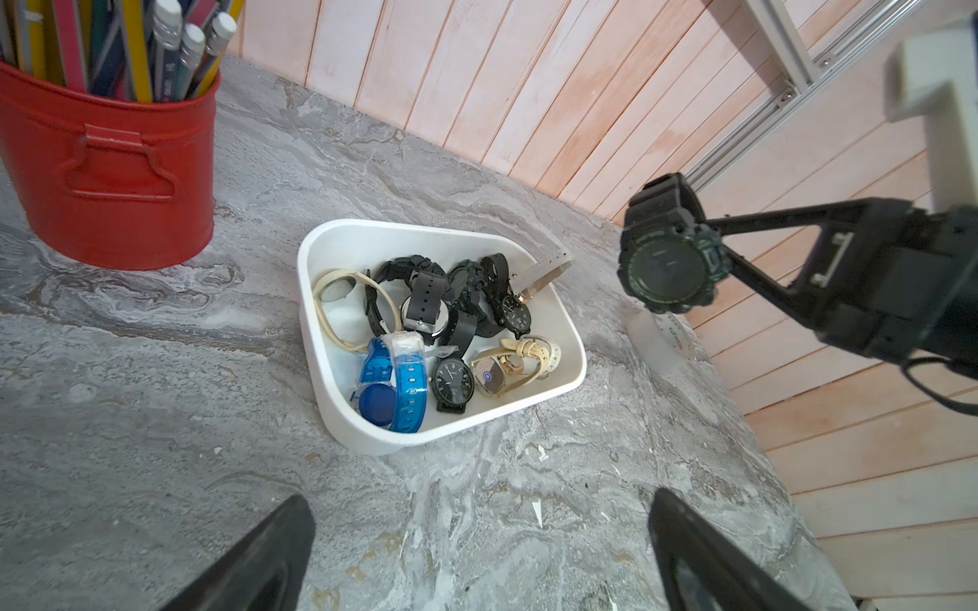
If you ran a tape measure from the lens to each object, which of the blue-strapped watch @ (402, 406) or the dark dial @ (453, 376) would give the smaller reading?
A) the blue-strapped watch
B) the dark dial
A)
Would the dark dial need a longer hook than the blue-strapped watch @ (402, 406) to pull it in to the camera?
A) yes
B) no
A)
